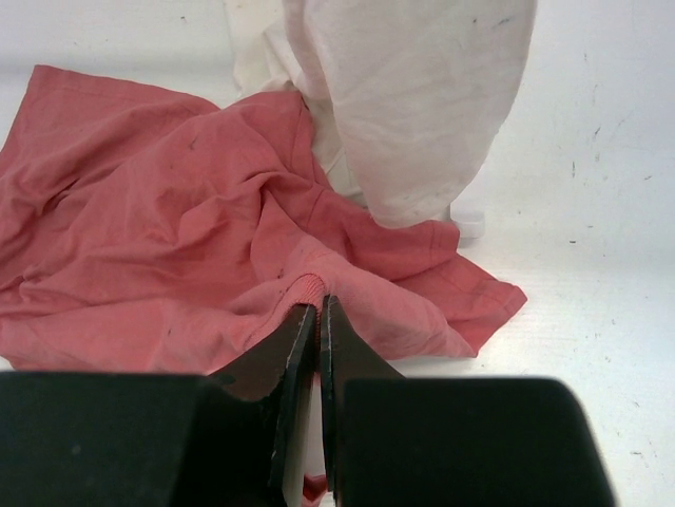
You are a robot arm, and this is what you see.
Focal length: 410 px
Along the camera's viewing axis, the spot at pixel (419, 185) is 24.2 cm out.
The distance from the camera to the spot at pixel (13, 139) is 43.1 cm.
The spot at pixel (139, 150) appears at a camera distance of 40.2 cm.
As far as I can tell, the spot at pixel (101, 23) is 45.8 cm from the camera.
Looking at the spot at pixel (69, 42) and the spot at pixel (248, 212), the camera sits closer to the spot at pixel (248, 212).
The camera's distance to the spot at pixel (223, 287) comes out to 34.6 cm.
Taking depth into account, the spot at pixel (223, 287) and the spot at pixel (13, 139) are 30.1 cm apart.
